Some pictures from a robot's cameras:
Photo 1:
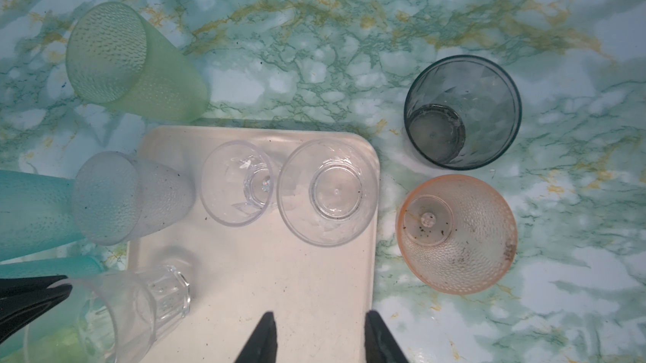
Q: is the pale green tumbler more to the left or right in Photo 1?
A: Left.
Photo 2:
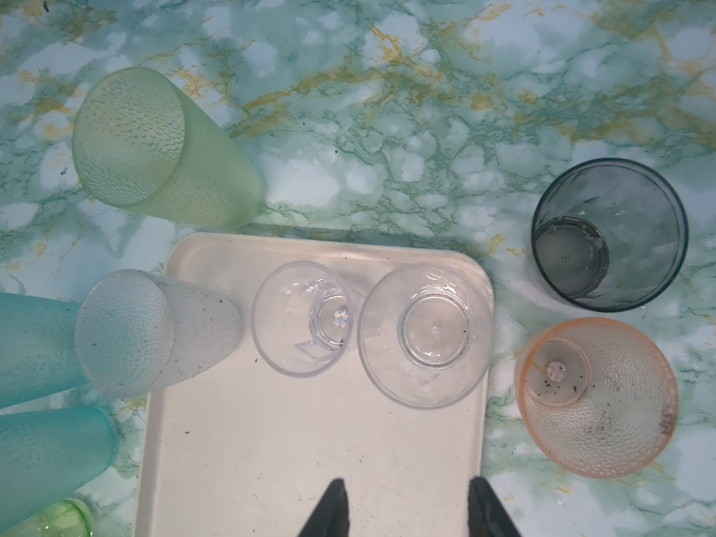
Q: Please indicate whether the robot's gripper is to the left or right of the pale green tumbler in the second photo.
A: Right.
